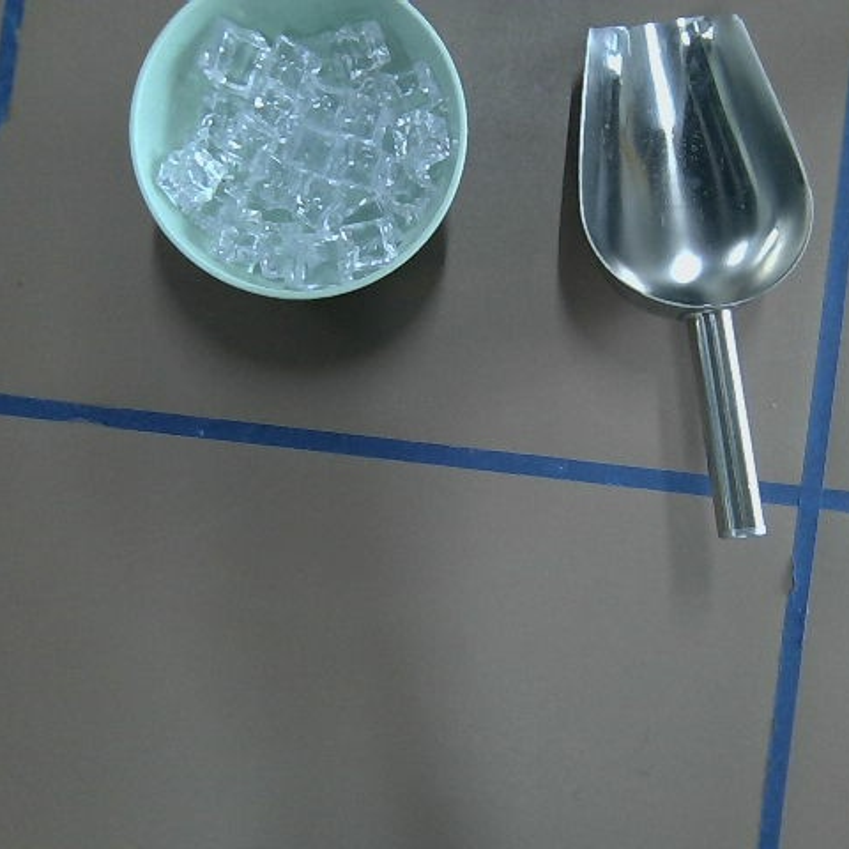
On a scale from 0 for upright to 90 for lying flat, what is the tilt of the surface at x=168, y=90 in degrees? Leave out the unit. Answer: 24
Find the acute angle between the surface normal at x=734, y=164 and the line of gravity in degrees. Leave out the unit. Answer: 30
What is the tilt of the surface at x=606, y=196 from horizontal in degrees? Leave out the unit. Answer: 27
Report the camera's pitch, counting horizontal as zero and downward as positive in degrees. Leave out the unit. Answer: 89
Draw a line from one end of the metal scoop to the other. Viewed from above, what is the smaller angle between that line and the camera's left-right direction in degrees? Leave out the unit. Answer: 89
